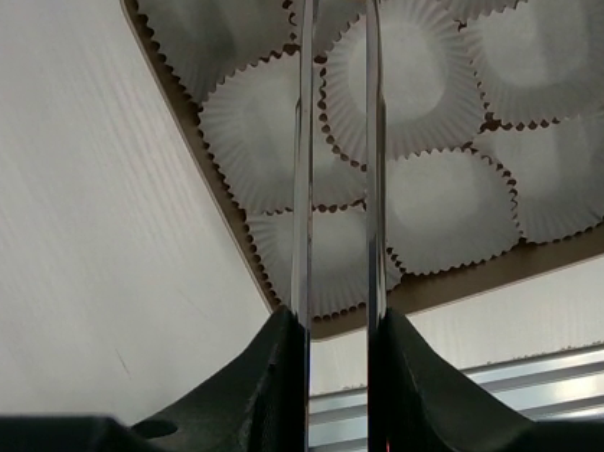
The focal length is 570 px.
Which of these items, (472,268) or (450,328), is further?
(450,328)

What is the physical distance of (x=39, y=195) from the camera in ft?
1.006

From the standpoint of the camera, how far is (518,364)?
349 millimetres

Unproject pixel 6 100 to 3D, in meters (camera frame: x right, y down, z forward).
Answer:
(-0.141, -0.060, 0.285)

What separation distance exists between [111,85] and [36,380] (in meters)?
0.199

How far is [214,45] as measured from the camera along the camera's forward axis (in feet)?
0.871

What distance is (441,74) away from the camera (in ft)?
0.827

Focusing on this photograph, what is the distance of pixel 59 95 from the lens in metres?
0.284

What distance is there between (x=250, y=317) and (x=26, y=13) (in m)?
0.189

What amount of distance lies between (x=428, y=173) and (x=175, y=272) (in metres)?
0.153

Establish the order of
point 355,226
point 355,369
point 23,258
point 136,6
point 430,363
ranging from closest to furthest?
point 430,363 < point 136,6 < point 355,226 < point 23,258 < point 355,369

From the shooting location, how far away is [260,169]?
0.892 feet

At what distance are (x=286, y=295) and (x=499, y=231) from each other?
0.113 meters

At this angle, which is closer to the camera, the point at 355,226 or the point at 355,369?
the point at 355,226

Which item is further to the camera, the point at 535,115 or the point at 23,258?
the point at 23,258

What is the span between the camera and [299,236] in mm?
279

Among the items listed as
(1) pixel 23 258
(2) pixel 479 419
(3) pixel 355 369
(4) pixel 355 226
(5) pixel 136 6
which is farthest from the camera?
(3) pixel 355 369

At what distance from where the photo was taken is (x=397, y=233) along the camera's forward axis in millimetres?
279

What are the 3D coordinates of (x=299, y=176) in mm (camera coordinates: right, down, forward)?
(-1, -23, 272)

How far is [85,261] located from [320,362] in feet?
0.490

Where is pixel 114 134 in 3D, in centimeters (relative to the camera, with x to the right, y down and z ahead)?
(-9.2, -4.5, 29.1)

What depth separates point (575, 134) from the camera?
0.263 m

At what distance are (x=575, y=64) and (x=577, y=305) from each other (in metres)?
0.148
